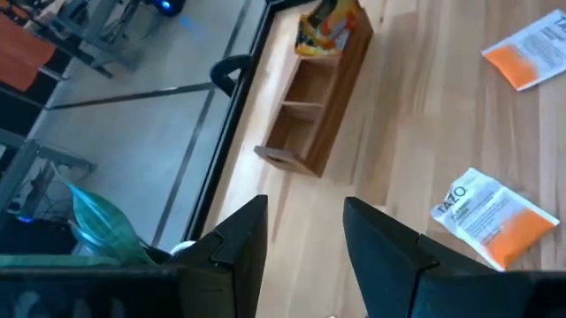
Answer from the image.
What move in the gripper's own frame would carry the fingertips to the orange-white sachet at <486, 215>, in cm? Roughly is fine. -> right by 18; down by 8; forward by 14
